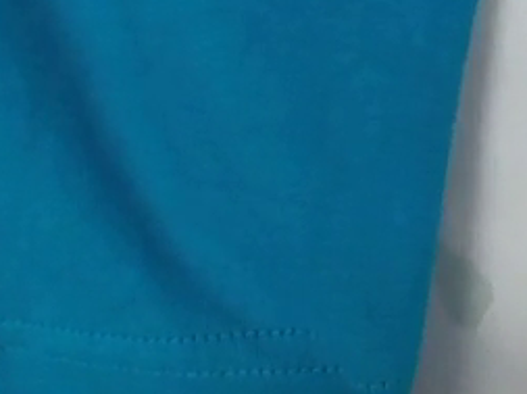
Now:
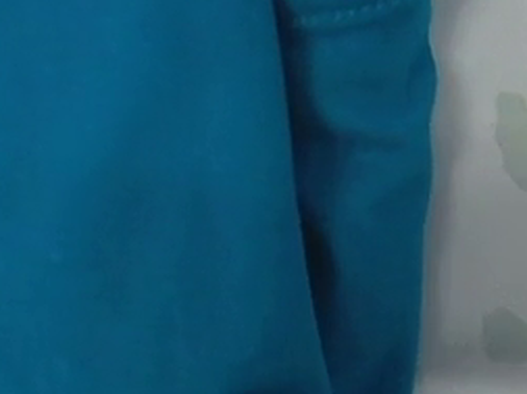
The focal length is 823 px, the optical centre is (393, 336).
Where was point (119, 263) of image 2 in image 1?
out of view
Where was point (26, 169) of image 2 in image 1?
out of view
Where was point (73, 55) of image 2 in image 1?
out of view
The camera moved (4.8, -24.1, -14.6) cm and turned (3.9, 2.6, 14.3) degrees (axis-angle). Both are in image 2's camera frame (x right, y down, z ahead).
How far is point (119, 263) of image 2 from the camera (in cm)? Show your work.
Match in image 1: out of view, so can't triangulate
Estimated depth ≈ 16.5 cm
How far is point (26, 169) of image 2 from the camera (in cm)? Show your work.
Match in image 1: out of view, so can't triangulate
Estimated depth ≈ 16.2 cm
